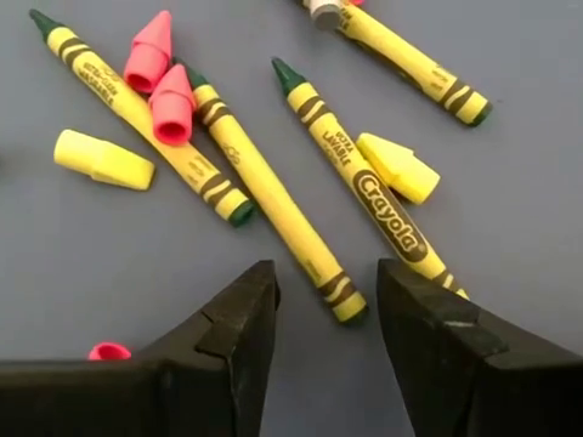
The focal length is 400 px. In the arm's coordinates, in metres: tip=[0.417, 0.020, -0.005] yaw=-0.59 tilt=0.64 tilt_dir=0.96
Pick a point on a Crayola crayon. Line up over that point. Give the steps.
Crayola crayon: pixel (377, 208)
Going straight down, the gripper lands at: (325, 286)
Offset right in the image ≈ 0.014 m
Offset up in the image ≈ 0.021 m
Image right, in the arm's axes = (cos(yaw), sin(yaw)) = (cos(-0.59), sin(-0.59)) = (0.831, -0.556)
Image up, in the arm's axes = (-sin(yaw), cos(yaw)) = (0.556, 0.831)
Move = offset right × image right + offset up × image up = 0.014 × (0.831, -0.556) + 0.021 × (0.556, 0.831) = (0.023, 0.010) m
Target = tip + move = (0.417, 0.020) + (0.023, 0.010) = (0.440, 0.030) m
Distance to move = √(0.023² + 0.010²) = 0.025 m
Lined up already (within 0.02 m)? 0.025 ≥ 0.02, so no
